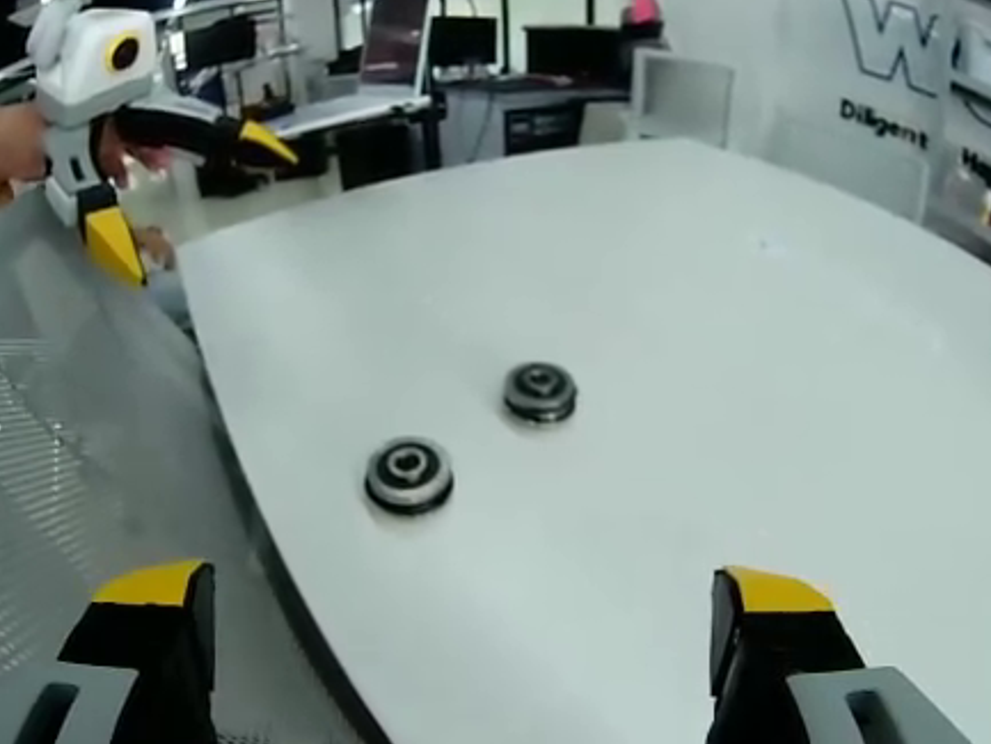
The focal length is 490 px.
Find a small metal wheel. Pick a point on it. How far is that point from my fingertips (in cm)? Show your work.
Where the fingertips would meet: at (478, 552), depth ≈ 12.5 cm
Small metal wheel: at (408, 472), depth ≈ 22.5 cm
Forward = object depth - fingertip depth = 22.5 - 12.5 = 10.0 cm
Right of the fingertips ≈ -3.1 cm
Down from the fingertips ≈ 0.6 cm
Total distance = sqrt(forward^2 + right^2 + down^2) = sqrt(10.0^2 + (-3.1)^2 + 0.6^2) = 10.5 cm
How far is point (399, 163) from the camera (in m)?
2.228
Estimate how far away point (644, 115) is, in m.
1.579
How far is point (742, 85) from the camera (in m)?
1.714
